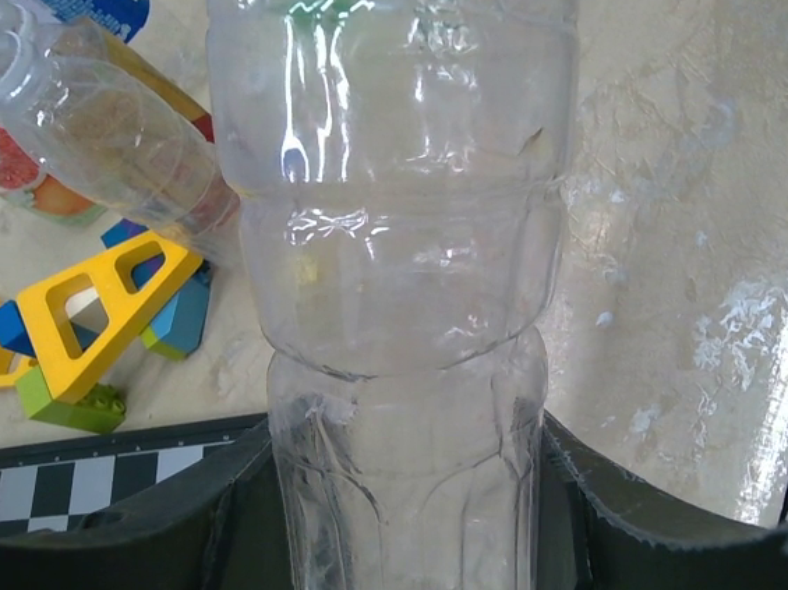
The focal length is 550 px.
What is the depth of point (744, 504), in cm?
26.5
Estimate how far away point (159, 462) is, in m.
0.352
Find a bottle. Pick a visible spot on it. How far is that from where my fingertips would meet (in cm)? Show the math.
Where the fingertips would meet: pixel (418, 408), depth ≈ 14.8 cm
Bottle: pixel (87, 119), depth ≈ 24.2 cm
Forward = object depth - fingertip depth = 24.2 - 14.8 = 9.4 cm
Right of the fingertips ≈ -15.4 cm
Down from the fingertips ≈ -11.4 cm
Total distance = sqrt(forward^2 + right^2 + down^2) = sqrt(9.4^2 + (-15.4)^2 + (-11.4)^2) = 21.3 cm
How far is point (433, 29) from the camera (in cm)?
6.9
